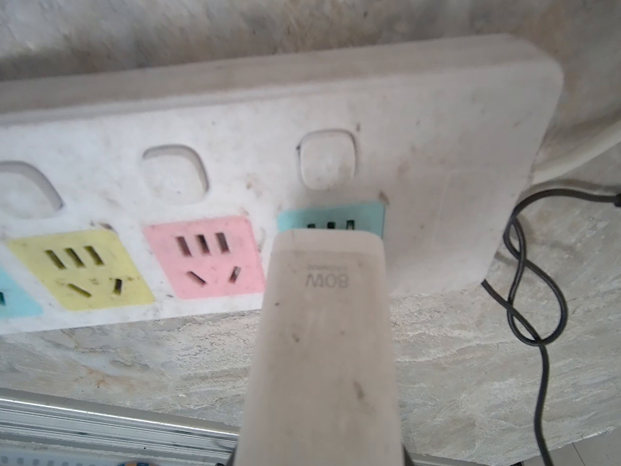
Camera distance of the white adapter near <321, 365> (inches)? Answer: Approximately 2.9 inches.
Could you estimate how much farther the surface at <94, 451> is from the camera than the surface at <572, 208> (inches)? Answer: 5.3 inches farther.
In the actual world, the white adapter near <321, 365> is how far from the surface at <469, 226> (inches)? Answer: Straight line: 2.7 inches.
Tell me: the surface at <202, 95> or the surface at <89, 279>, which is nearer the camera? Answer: The nearer one is the surface at <202, 95>.
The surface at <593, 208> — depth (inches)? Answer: Depth: 5.8 inches.
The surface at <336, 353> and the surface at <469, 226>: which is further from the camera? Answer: That's the surface at <469, 226>.
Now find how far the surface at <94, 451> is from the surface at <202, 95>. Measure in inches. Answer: About 13.0 inches.
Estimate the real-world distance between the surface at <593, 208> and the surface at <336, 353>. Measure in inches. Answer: 5.9 inches or so.
